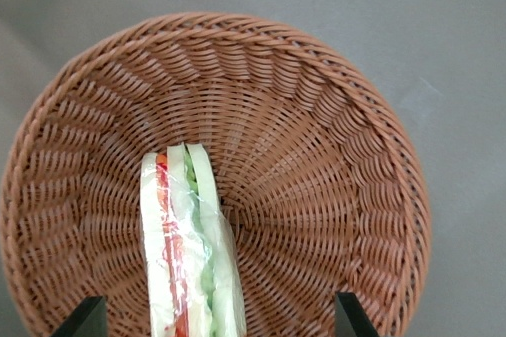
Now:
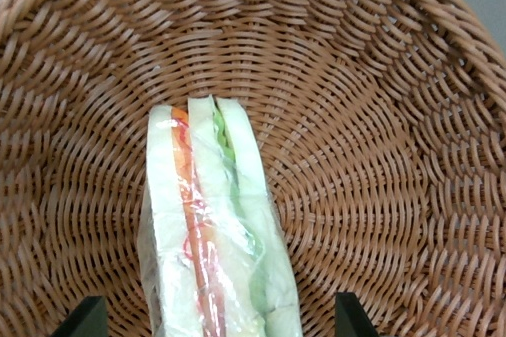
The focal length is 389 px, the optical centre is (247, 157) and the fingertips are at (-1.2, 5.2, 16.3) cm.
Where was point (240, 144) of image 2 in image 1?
[201, 179]
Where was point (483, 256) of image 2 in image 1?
[391, 240]
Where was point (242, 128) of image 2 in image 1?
[203, 166]
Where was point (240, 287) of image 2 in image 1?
[195, 277]
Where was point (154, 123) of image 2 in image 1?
[145, 168]
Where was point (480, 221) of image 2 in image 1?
[388, 215]
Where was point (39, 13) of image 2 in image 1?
[61, 104]
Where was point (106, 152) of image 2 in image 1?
[118, 186]
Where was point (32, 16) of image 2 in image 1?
[57, 107]
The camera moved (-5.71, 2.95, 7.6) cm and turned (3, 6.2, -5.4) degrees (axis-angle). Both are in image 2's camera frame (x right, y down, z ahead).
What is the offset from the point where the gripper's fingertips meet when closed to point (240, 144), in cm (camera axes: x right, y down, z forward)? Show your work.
In image 1: (201, 179)
Lens distortion: small
Corrected for the turn = (201, 179) rotated by (-3, -6.2, 5.4) degrees = (154, 194)
Shift in x = 154 - 240 = -86 px
Pixels from centre = 154 - 247 = -93 px
Depth = (focal length · move right - pixels from centre · move ahead) / shift = (389 · (-5.71) - (-93) · 7.6) / (-86) = (-2221.19 - (-706.8)) / (-86) = -1514.39 / (-86) = 17.6 cm
Right of the camera = (x - centre x) · depth / focal length = (240 - 247) · 17.6 / 389 = -0.3 cm
Down from the camera = (y - centre y) · depth / focal length = (144 - 157) · 17.6 / 389 = -0.6 cm
Offset = (right, down, depth) - fingertips = (-0.3, -0.6, 17.6) - (-1.2, 5.2, 16.3) = (0.9, -5.8, 1.3) cm
Between the fingers? no
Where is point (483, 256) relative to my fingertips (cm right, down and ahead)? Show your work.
In image 1: (391, 240)
Lens distortion: small
Corrected for the turn = (391, 240) rotated by (-3, -6.2, 5.4) degrees = (337, 270)
Shift in x = 337 - 483 = -146 px
Pixels from centre = 337 - 247 = 90 px
Depth = (focal length · move right - pixels from centre · move ahead) / shift = (389 · (-5.71) - 90 · 7.6) / (-146) = (-2221.19 - 684) / (-146) = -2905.19 / (-146) = 19.9 cm
Right of the camera = (x - centre x) · depth / focal length = (483 - 247) · 19.9 / 389 = 12.1 cm
Down from the camera = (y - centre y) · depth / focal length = (256 - 157) · 19.9 / 389 = 5.1 cm
Offset = (right, down, depth) - fingertips = (12.1, 5.1, 19.9) - (-1.2, 5.2, 16.3) = (13.3, -0.1, 3.6) cm
Between the fingers? no
